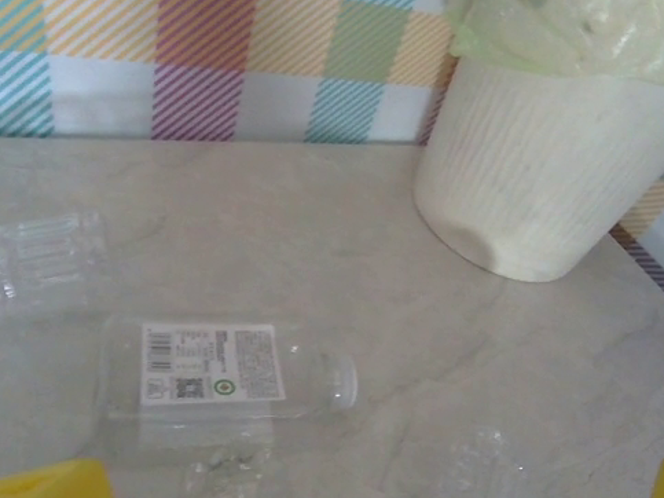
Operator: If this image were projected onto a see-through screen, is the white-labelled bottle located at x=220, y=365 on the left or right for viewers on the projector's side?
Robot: Left
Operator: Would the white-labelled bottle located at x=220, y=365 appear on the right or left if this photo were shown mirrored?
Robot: Right
